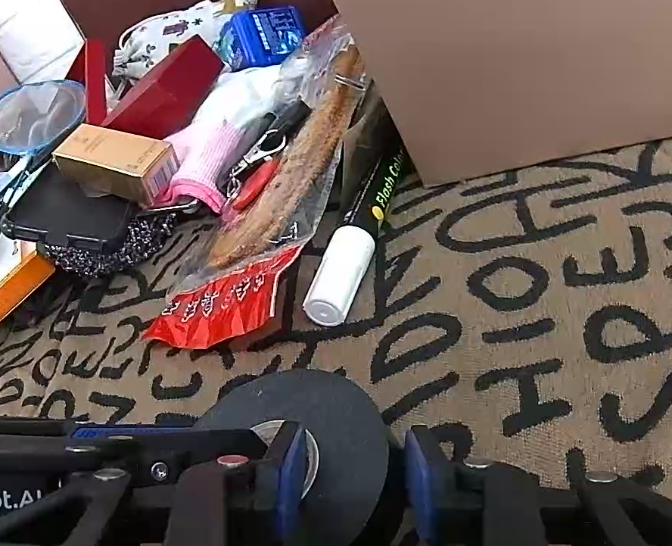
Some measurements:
In this photo, of the spot at 258,88 and the spot at 373,257, the more distant one is the spot at 258,88.
The spot at 558,423 and the spot at 173,294 sit about 7.4 inches from each other.
The z-distance from the camera to the spot at 480,432 is 6.1 inches.
The estimated distance from the spot at 373,257 to the spot at 480,432 is 3.9 inches.
Seen from the camera, the spot at 173,294 lies at a depth of 10.5 inches.
